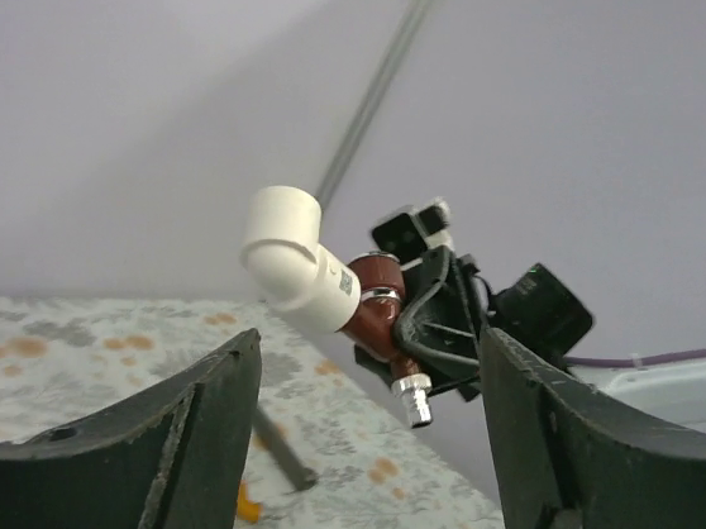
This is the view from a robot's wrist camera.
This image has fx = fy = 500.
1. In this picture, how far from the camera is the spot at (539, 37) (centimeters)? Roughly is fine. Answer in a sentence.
The distance from the camera to the spot at (539, 37) is 86 cm.
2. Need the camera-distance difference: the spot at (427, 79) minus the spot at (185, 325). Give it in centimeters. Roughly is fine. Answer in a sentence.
The camera's distance to the spot at (427, 79) is greater than its distance to the spot at (185, 325) by 13 cm.
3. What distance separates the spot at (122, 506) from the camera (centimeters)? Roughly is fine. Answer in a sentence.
The spot at (122, 506) is at a depth of 7 cm.
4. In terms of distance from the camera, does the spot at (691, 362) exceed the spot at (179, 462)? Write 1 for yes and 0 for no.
1
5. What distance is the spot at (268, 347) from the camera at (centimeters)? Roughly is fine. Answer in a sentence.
The spot at (268, 347) sits 91 cm from the camera.
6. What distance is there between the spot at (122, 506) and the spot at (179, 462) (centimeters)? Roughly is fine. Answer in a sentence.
The straight-line distance between the spot at (122, 506) and the spot at (179, 462) is 2 cm.
